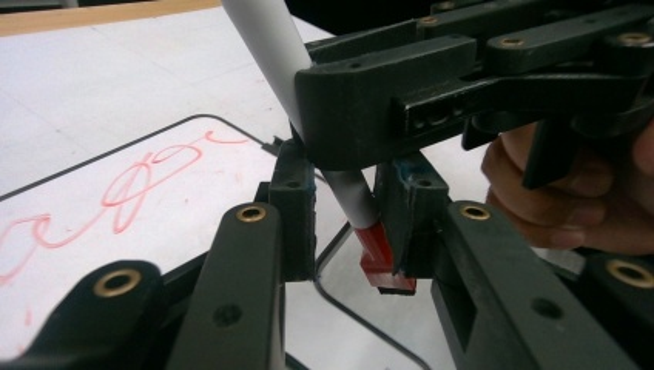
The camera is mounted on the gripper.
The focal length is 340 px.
From the camera's viewpoint, the closer of the spot at pixel 165,225 and the spot at pixel 68,278 is the spot at pixel 68,278.
The spot at pixel 272,261 sits 6 centimetres from the camera.
Checking the spot at pixel 205,210 against the spot at pixel 455,125, the farther from the camera turns out to be the spot at pixel 205,210.
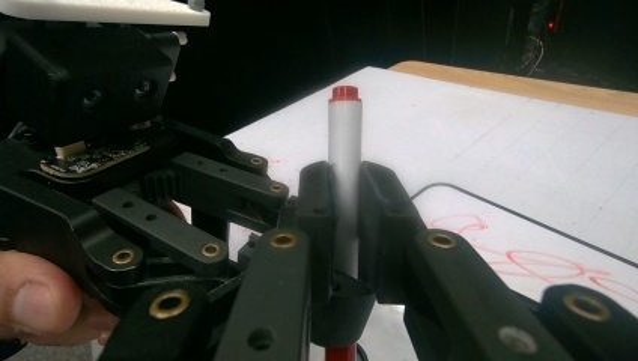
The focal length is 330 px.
From the camera's viewpoint, the closer of the spot at pixel 60,172 and the spot at pixel 393,75 is the spot at pixel 60,172.
The spot at pixel 172,149 sits 14 centimetres from the camera.
Checking the spot at pixel 205,194 against the spot at pixel 29,56, the farther from the camera turns out to be the spot at pixel 205,194.
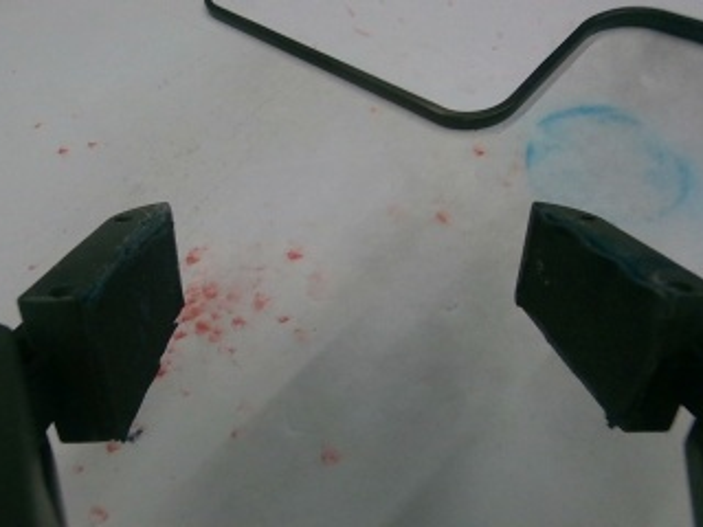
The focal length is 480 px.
From the camera's viewpoint, the closer of the spot at pixel 236,229 and the spot at pixel 644,25 is the spot at pixel 236,229.
The spot at pixel 532,466 sits 11 centimetres from the camera.
Checking the spot at pixel 211,172 against the spot at pixel 58,293, the farther from the camera turns out to be the spot at pixel 211,172.
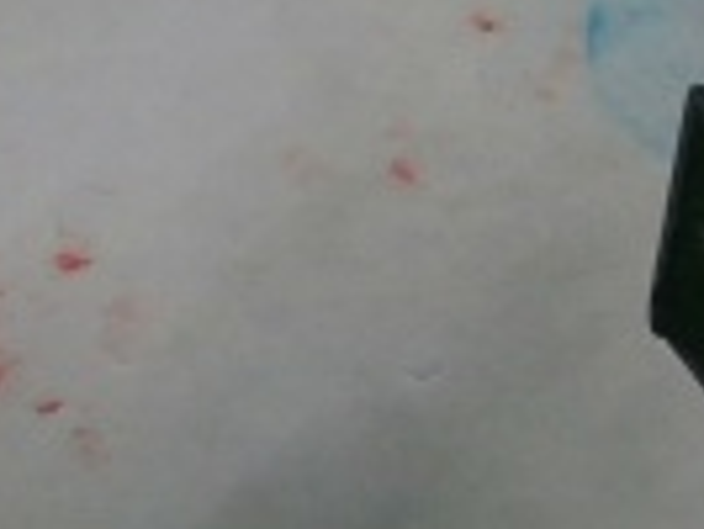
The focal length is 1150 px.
From the camera's viewpoint, the closer of the spot at pixel 595,124 and the spot at pixel 563,420 is the spot at pixel 563,420.
The spot at pixel 97,240 sits 15 centimetres from the camera.
Checking the spot at pixel 516,452 against the spot at pixel 145,18, the farther from the camera turns out to be the spot at pixel 145,18.
